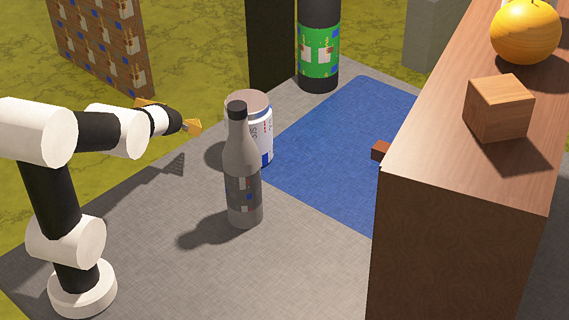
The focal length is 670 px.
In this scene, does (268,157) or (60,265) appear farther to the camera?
(268,157)

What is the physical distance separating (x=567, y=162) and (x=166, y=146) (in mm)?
1809

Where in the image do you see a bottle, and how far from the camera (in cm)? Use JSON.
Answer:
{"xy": [242, 170], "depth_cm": 103.6}

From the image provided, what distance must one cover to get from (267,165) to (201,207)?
0.158 meters

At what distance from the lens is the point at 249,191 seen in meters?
1.067

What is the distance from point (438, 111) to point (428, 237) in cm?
14.6

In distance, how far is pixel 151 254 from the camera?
1079mm

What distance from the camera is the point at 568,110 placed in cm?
74.0

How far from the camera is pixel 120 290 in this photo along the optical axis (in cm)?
102.3

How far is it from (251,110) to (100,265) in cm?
36.3

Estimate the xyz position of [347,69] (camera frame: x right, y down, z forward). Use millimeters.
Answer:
(140, -203, 1495)

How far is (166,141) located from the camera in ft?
9.065

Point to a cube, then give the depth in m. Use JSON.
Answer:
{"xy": [498, 108], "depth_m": 0.669}

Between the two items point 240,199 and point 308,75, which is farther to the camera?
point 308,75

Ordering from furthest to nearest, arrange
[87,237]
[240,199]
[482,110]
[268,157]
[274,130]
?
[274,130] → [268,157] → [240,199] → [87,237] → [482,110]

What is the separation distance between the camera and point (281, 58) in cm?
267.9

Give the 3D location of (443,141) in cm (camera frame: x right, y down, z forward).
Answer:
(16.7, -1.9, 70.1)

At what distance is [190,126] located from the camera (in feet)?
3.841

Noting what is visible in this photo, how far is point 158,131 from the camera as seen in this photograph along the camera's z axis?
1.111 meters
